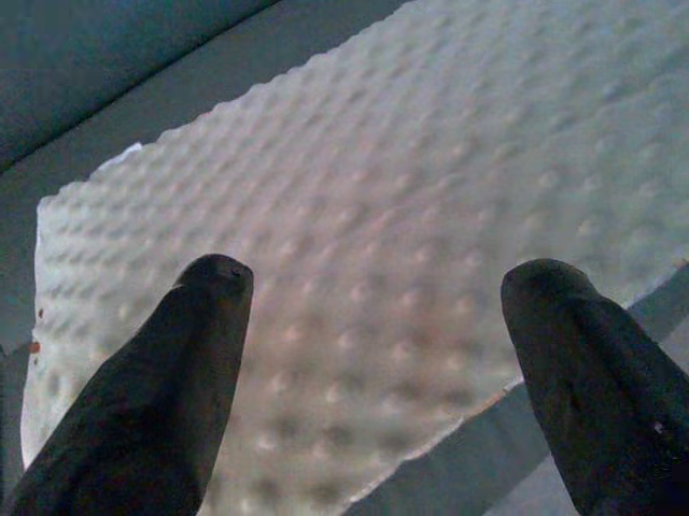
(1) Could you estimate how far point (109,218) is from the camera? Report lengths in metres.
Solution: Seen from the camera, point (109,218) lies at a depth of 0.206 metres.
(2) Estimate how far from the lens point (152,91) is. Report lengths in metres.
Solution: The distance between the lens and point (152,91) is 0.404 metres.
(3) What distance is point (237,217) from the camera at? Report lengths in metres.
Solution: The camera is separated from point (237,217) by 0.179 metres.
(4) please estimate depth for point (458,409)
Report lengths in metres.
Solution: The z-distance from the camera to point (458,409) is 0.115 metres.
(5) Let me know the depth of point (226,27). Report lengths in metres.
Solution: The depth of point (226,27) is 0.465 metres.
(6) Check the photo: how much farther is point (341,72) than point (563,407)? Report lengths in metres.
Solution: Depth-wise, point (341,72) exceeds point (563,407) by 0.150 metres.
